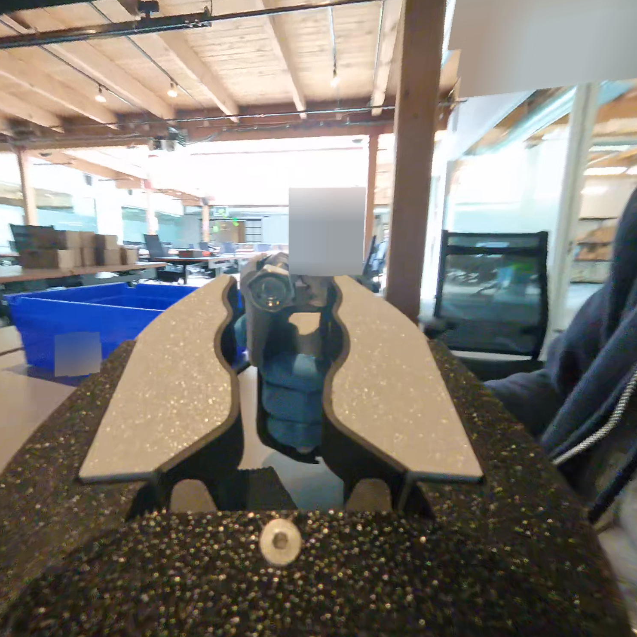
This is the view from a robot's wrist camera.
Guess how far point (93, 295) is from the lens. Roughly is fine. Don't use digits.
fifty-six centimetres
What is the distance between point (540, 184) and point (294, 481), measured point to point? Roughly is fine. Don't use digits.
three hundred sixty-nine centimetres
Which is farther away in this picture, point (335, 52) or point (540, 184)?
point (335, 52)
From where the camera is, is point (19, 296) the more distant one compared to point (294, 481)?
yes
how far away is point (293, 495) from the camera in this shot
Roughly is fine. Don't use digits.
twenty-five centimetres
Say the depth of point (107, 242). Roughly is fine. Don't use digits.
two hundred sixty-six centimetres
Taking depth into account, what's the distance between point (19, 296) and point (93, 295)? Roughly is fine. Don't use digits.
fourteen centimetres
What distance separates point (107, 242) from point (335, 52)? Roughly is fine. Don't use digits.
three hundred eighty-seven centimetres
